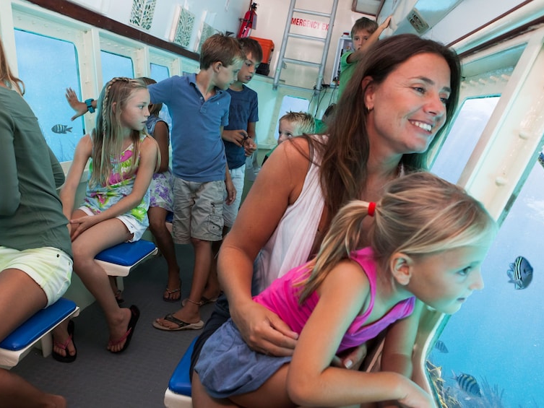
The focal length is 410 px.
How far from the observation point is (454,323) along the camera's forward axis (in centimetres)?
143

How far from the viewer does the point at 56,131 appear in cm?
275

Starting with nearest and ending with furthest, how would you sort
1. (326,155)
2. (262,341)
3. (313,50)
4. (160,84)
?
(262,341)
(326,155)
(160,84)
(313,50)

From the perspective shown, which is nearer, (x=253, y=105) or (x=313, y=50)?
(x=253, y=105)

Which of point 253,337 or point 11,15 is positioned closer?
point 253,337

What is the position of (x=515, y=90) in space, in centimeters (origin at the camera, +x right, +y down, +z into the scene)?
(71, -33, 121)

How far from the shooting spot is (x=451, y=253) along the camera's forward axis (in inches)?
37.2

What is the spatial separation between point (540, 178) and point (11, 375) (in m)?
1.91

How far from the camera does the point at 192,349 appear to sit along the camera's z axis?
136 centimetres

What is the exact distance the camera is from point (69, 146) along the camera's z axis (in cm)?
290

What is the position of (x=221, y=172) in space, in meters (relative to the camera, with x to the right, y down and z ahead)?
(-0.37, -0.23, 2.94)

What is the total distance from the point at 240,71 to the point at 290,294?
8.74 ft

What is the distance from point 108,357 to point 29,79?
1736 mm

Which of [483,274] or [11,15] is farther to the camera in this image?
[11,15]

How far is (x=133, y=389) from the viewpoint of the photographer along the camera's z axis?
6.89ft

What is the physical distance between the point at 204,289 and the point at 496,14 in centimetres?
254

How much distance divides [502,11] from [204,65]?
5.97 feet

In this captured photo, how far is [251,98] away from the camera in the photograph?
3.62 metres

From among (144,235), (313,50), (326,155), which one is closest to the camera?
(326,155)

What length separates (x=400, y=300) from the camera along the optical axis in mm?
1088

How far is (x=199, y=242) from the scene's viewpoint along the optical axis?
9.52 feet

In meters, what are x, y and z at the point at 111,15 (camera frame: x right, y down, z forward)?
(-1.16, -1.37, 2.94)

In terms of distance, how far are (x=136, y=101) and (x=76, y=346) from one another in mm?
1473
